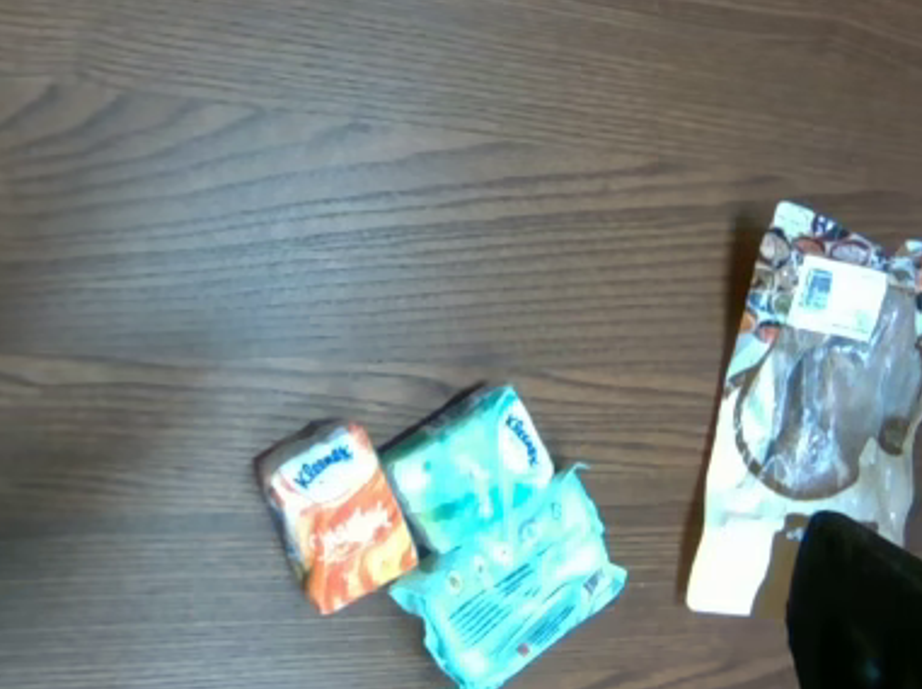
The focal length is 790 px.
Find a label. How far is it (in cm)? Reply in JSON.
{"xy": [840, 291], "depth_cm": 45.5}
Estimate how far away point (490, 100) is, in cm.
41.8
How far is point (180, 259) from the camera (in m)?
0.367
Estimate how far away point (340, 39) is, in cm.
39.5
